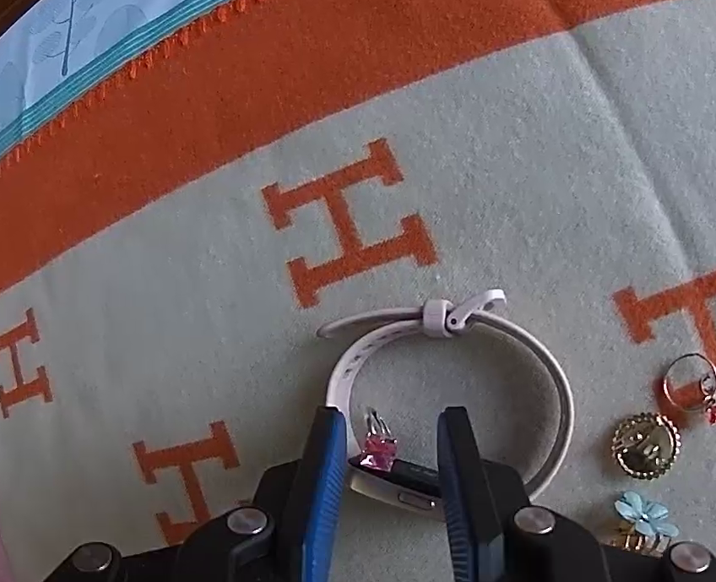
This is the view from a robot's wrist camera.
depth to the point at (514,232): 5.8 inches
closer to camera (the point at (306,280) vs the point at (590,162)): The point at (590,162)
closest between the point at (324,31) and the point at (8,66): The point at (324,31)
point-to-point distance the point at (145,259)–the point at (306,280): 2.7 inches
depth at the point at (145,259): 7.4 inches
